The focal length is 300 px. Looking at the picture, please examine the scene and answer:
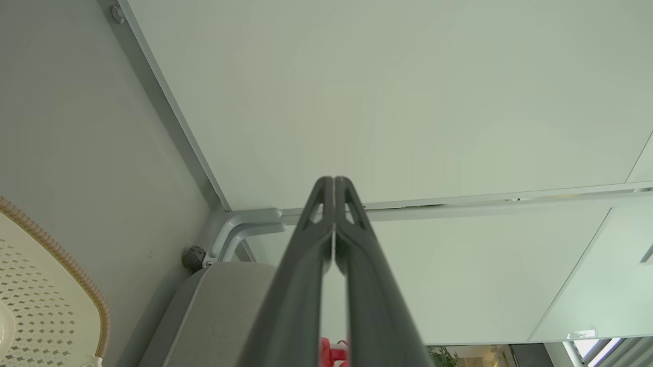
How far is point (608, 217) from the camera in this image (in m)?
0.810

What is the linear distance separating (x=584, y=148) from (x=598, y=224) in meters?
0.303

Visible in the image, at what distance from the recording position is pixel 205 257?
0.790 m

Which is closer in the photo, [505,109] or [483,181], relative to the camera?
[505,109]

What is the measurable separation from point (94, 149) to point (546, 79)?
2.930ft

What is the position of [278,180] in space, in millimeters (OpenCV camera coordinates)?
(-131, -9, 819)

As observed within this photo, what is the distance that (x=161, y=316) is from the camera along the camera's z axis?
0.680m

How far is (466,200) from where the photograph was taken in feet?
2.703

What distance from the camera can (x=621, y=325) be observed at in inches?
47.38

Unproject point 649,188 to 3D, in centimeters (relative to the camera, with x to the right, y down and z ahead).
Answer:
(86.0, 1.5, 75.1)

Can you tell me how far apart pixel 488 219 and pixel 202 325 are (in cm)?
78.2

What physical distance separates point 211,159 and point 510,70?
28.50 inches

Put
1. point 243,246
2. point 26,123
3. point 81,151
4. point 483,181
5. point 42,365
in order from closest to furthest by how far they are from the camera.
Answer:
1. point 42,365
2. point 26,123
3. point 81,151
4. point 483,181
5. point 243,246

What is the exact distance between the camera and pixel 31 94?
426 mm

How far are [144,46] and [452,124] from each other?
0.690 metres

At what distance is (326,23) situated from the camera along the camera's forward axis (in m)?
0.546

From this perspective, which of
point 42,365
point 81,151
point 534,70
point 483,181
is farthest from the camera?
point 483,181

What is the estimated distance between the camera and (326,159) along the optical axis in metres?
0.763

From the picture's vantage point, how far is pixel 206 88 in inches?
25.41

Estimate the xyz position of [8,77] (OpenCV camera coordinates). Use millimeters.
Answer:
(-462, -154, 394)

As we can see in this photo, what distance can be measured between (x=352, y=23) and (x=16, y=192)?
23.80 inches

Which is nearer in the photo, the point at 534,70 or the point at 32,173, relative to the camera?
the point at 32,173
